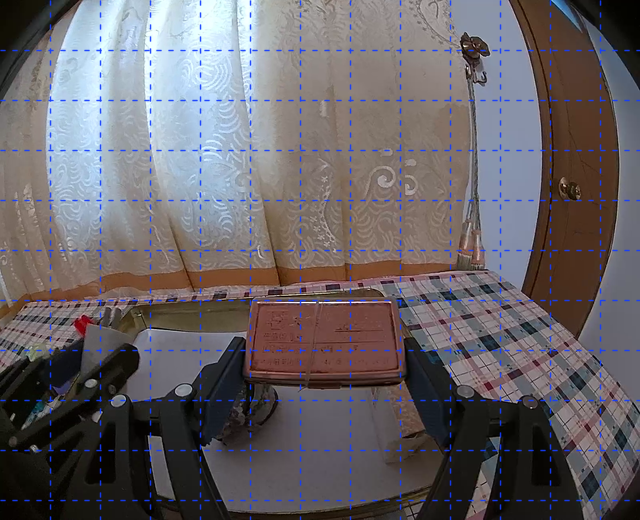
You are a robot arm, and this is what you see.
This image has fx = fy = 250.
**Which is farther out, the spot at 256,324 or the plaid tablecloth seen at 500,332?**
the plaid tablecloth seen at 500,332

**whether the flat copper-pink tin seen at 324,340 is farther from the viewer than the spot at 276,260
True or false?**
false

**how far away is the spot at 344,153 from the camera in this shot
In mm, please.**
around 285 mm

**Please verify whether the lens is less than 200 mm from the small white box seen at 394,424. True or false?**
true

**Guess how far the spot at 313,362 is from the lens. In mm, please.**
around 102 mm

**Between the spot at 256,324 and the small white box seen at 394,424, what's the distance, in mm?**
around 99 mm

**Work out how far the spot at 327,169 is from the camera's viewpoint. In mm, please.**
around 297 mm

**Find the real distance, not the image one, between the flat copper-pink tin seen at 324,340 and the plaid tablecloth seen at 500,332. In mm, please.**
around 259 mm

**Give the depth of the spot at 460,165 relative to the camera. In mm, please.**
around 302 mm

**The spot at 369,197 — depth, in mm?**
around 317 mm

